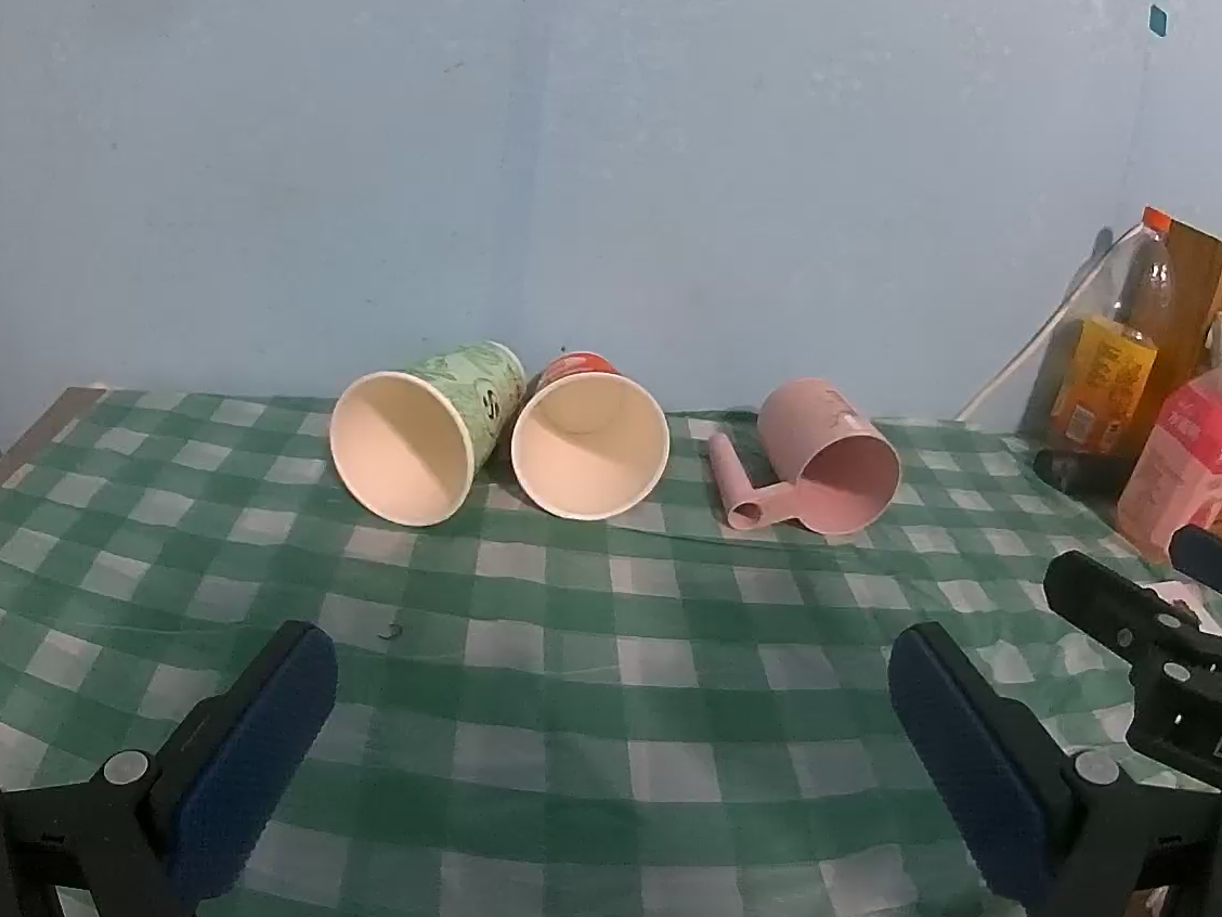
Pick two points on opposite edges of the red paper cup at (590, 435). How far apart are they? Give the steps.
True size ≈ 8.9 cm
Edge pixels: (590, 371), (590, 521)
Size in the image = 521 − 371 = 150 px
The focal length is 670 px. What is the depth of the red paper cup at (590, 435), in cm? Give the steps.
Distance from the camera = focal length × true size ÷ size in the image = 670 × 8.9 ÷ 150 = 39.8 cm
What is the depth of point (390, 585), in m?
0.312
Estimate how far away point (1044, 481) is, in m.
0.506
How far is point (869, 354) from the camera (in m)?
0.532
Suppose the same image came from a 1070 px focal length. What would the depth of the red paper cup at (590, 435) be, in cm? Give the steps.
Distance from the camera = focal length × true size ÷ size in the image = 1070 × 8.9 ÷ 150 = 63.5 cm
